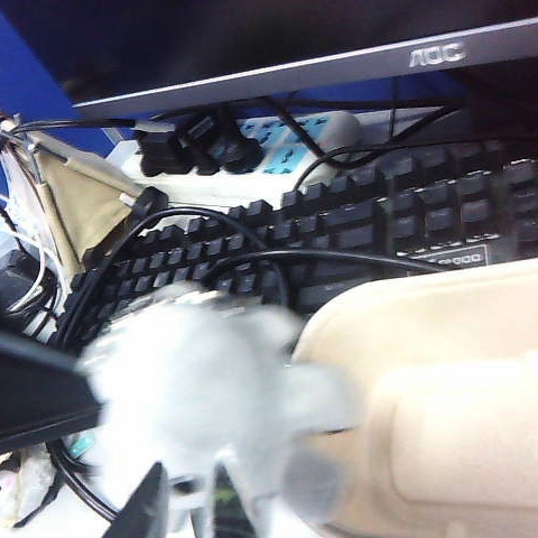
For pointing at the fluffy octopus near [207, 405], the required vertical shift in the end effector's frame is down.
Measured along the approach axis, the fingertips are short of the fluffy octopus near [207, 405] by 1.8 inches.
